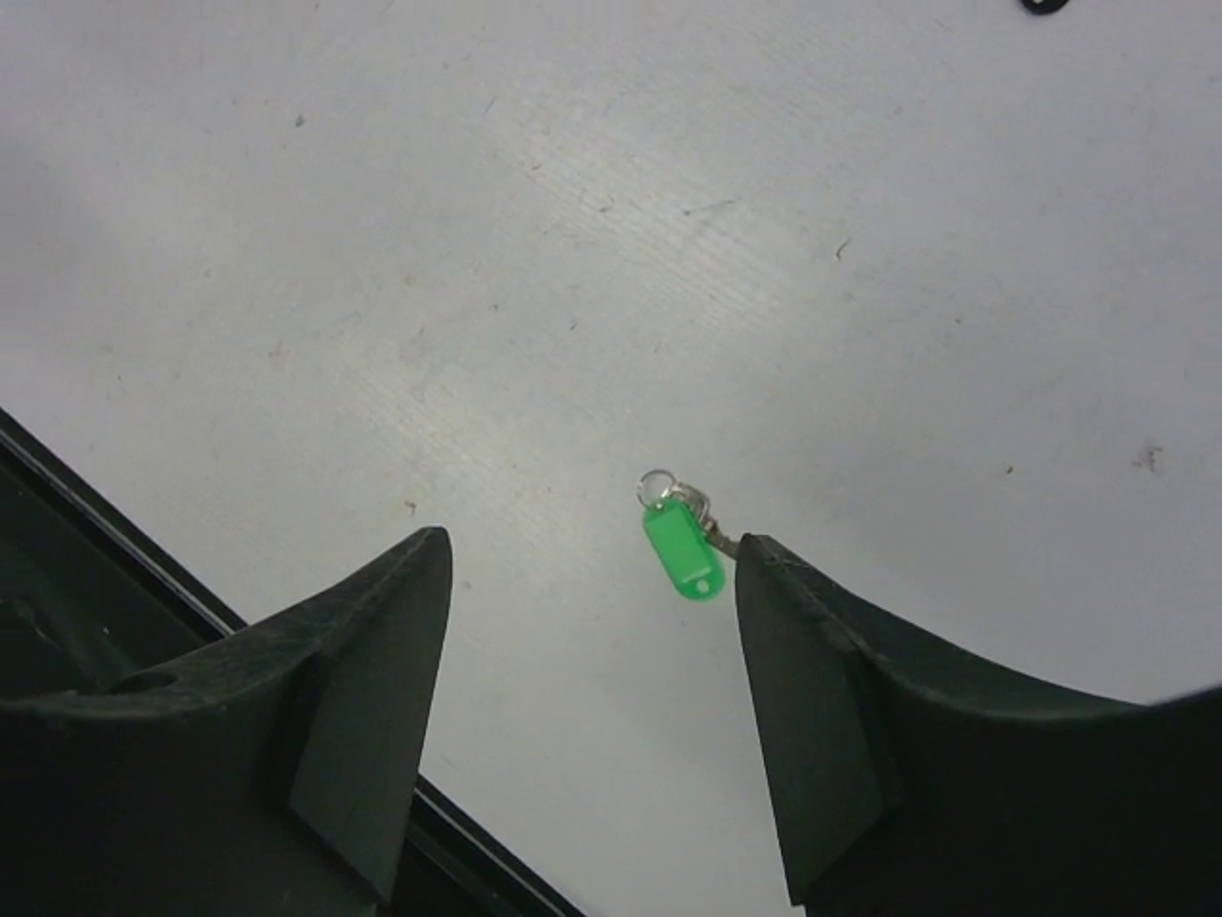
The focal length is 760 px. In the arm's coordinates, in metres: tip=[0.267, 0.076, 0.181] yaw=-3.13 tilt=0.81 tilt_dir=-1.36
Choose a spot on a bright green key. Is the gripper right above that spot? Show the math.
Bright green key: at (673, 530)
Spot straight below the gripper: (682, 468)
Error right in the picture: about -0.003 m
Error up in the picture: about -0.027 m
Picture right, in the arm's axes = (cos(yaw), sin(yaw)) = (cos(-3.13), sin(-3.13)) = (-1.000, -0.012)
Picture up, in the arm's axes = (-sin(yaw), cos(yaw)) = (0.012, -1.000)
Move = error right * picture right + error up * picture up = -0.003 * (-1.000, -0.012) + (-0.027) * (0.012, -1.000) = (0.003, 0.027) m
Target = tip + move = (0.267, 0.076) + (0.003, 0.027) = (0.270, 0.103) m
Distance to move = sqrt(0.003^2 + 0.027^2) = 0.027 m
Lined up (within 0.02 m)? 0.027 >= 0.02, so no
